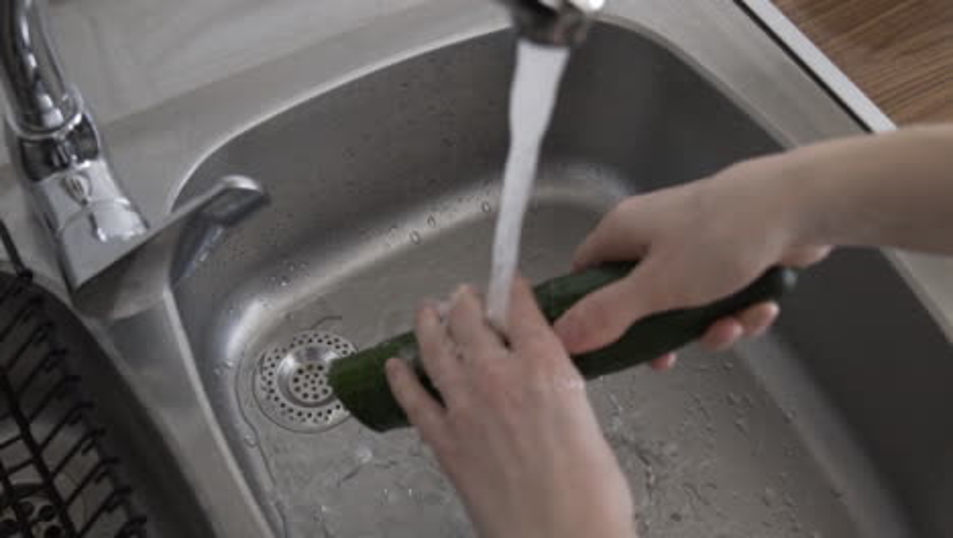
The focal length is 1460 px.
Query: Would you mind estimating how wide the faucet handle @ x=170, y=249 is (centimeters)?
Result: About 3.5 cm
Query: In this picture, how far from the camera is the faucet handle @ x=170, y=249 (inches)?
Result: About 34.2 in
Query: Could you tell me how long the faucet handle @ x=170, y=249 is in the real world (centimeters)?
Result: About 12.9 cm
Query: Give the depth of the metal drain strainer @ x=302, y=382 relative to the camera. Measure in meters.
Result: About 1.101 m
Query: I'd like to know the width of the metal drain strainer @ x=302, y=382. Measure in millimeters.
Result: About 76 mm
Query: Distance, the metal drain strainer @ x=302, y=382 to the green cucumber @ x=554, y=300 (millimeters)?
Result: About 310 mm
